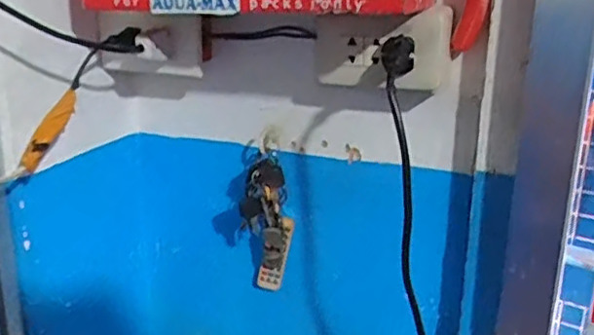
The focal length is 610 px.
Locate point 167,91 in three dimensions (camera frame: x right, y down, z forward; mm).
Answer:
(-155, -91, 731)

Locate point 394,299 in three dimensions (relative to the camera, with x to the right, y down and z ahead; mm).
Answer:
(112, 151, 701)

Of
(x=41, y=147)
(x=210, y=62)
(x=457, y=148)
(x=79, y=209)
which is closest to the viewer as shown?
(x=41, y=147)

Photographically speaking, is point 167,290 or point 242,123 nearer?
point 242,123

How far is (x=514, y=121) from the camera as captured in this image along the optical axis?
611 mm

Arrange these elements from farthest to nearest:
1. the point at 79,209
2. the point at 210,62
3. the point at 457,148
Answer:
the point at 79,209 > the point at 210,62 > the point at 457,148

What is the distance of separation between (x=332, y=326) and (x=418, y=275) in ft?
0.453

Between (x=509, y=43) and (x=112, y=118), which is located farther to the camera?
(x=112, y=118)

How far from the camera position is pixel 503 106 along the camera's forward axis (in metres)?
0.603

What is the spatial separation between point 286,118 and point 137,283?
1.068 ft

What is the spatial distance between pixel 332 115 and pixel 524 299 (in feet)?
0.929

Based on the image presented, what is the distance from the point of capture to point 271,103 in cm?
68.9

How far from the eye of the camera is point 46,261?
0.812 meters

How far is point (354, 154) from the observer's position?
2.216 feet

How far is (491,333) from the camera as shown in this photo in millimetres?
660

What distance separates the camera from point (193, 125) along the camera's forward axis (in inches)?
28.78

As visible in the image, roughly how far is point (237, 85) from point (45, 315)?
33.0 cm

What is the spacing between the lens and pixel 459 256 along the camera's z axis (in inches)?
25.41

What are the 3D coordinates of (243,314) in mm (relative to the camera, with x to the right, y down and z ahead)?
(-70, 193, 810)

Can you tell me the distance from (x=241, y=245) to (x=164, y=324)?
0.176 meters

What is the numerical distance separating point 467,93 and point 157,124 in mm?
363

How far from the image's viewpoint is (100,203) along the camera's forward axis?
794 mm
